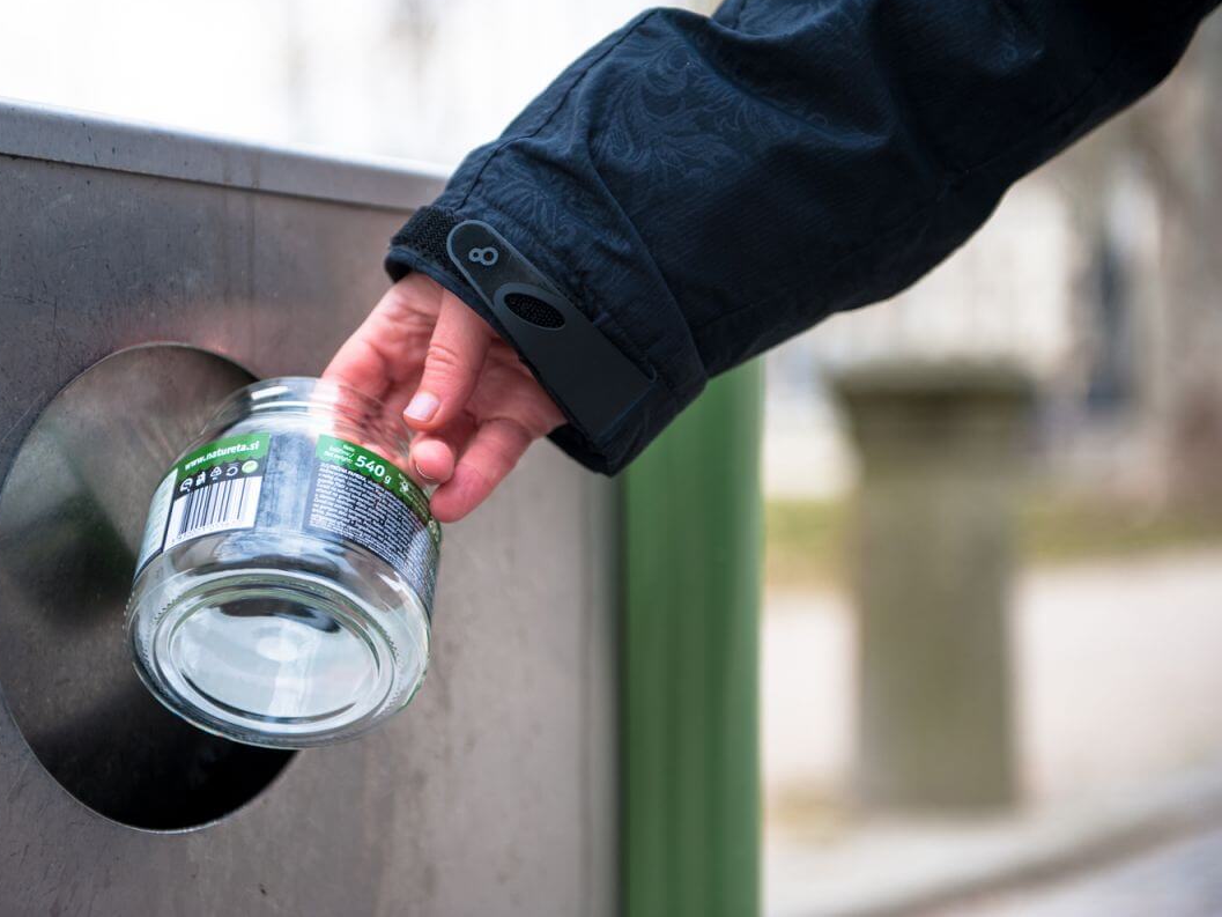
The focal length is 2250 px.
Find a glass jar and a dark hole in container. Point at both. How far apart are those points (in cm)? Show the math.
Glass jar: at (288, 570), depth ≈ 70.4 cm
Dark hole in container: at (93, 585), depth ≈ 77.2 cm
Offset in the image plane ≈ 7.5 cm
Depth offset = 77.2 - 70.4 = 6.8 cm
Distance = sqrt(offset in the image plane^2 + depth offset^2) = sqrt(7.5^2 + 6.8^2) = 10.1 cm
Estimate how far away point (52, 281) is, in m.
0.738
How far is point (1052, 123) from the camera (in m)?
0.823
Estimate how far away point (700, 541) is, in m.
0.949
